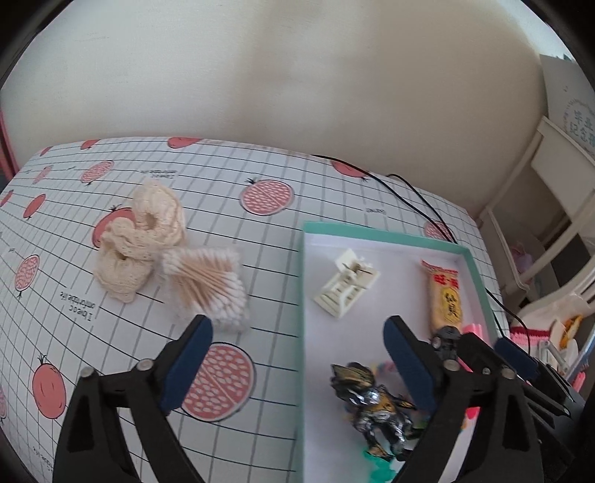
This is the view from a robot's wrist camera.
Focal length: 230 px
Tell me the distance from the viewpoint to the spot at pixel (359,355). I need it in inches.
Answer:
It's roughly 7.0in from the lens.
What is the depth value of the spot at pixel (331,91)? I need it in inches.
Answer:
It's 12.3in away.
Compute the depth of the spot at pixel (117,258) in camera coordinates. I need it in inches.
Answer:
The depth is 6.6in.
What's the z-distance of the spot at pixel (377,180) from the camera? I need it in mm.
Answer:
Somewhere near 339mm.
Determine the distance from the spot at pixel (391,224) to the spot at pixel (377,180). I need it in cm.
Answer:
The distance is about 9.6cm.
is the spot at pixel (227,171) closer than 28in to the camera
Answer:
yep
